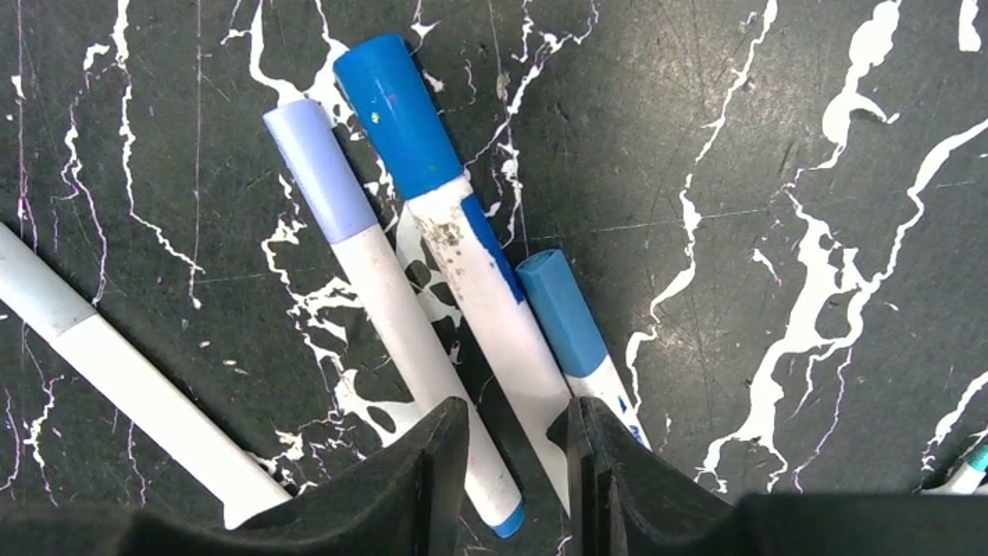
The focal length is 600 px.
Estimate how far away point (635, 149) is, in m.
0.14
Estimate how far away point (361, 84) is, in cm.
12.1
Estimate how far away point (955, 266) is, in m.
0.15
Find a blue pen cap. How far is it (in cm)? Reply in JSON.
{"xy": [378, 75], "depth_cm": 12.0}
